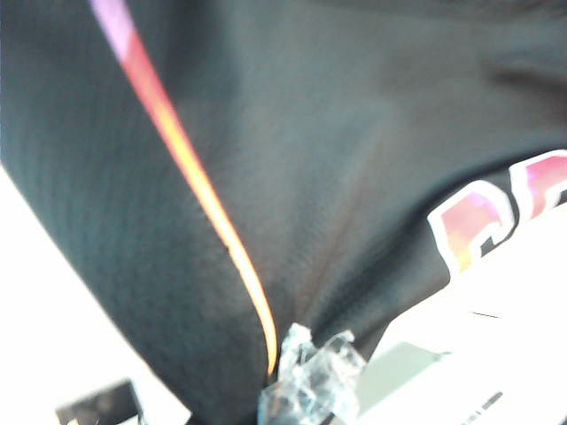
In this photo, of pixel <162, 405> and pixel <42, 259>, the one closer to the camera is pixel <42, 259>.
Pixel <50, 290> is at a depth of 14 cm.
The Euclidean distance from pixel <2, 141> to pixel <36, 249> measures 4 cm.
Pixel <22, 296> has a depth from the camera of 13 cm.
